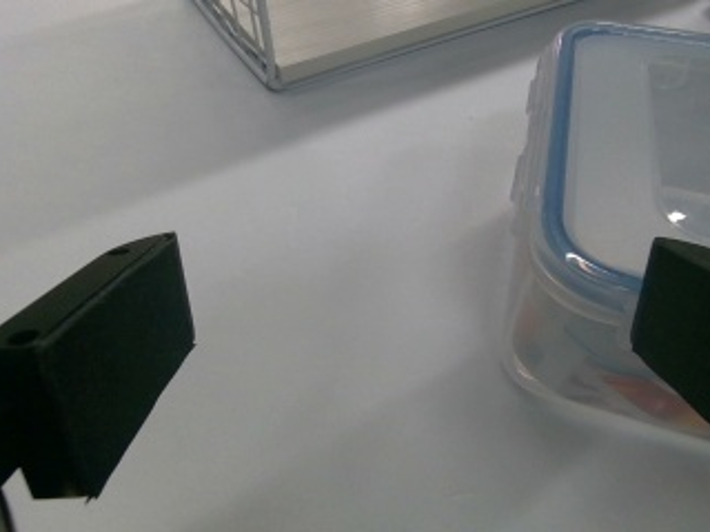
estimated 3D distance, the basket located at (353, 34) to point (176, 54) (cm)	10
estimated 3D distance, point (555, 198) to point (504, 338) (cm)	6
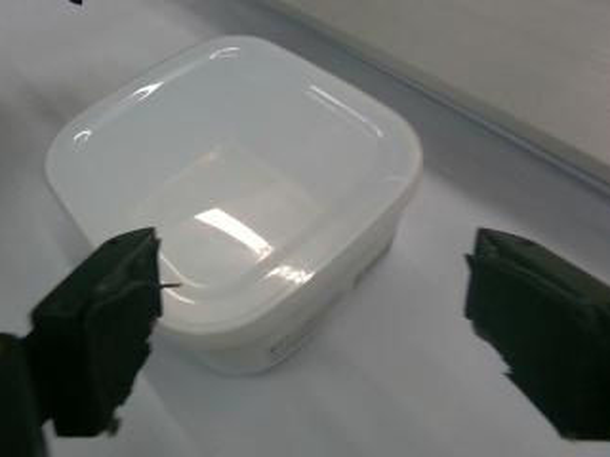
estimated 3D distance, point (281, 52) to point (307, 77) (cm)	2
estimated 3D distance, point (561, 288) to point (124, 109) (cm)	16
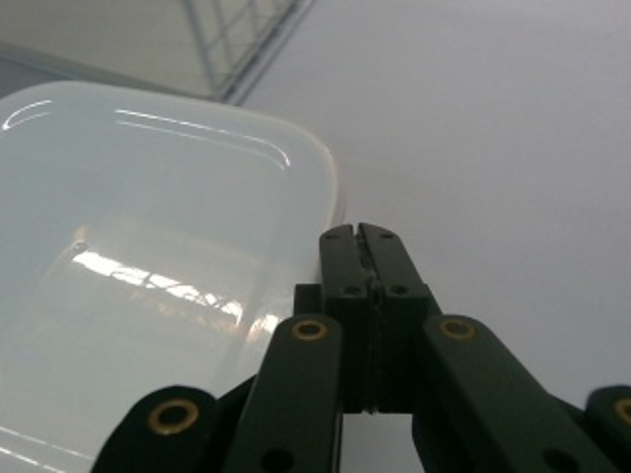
estimated 3D distance, point (624, 377) to the white square dish located at (99, 276) (cm)	21
estimated 3D distance, point (251, 318) to point (491, 20) (cm)	22
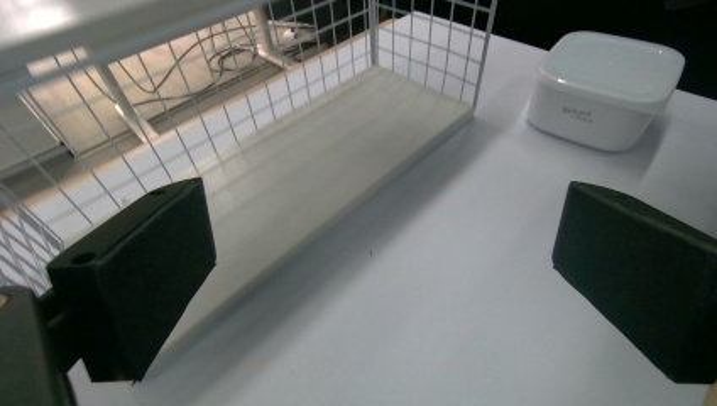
estimated 3D distance, point (526, 93) to the small white square box located at (602, 88) (cm)	12
estimated 3D distance, point (594, 273) to point (667, 337) (cm)	2
